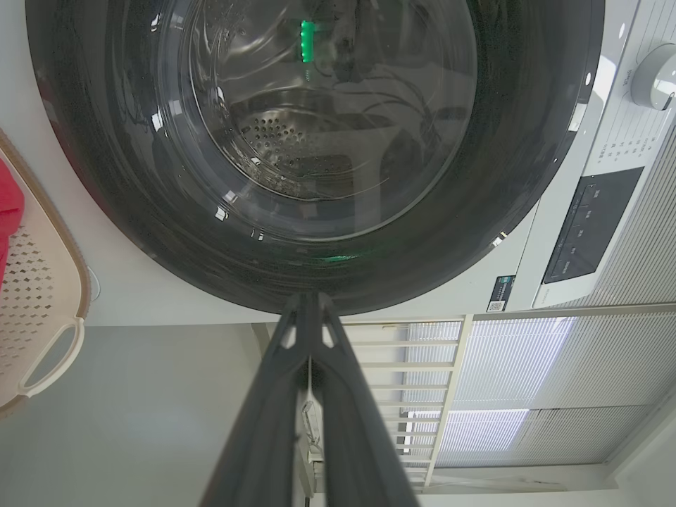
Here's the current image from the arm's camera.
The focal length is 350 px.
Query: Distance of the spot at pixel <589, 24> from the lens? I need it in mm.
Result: 274
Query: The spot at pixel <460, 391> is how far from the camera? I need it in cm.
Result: 218.6
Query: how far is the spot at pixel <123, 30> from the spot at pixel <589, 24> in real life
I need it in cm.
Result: 37.8
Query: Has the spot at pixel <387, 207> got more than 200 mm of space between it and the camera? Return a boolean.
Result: True
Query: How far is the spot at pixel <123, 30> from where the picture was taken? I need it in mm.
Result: 282
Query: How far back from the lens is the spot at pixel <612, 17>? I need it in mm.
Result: 316
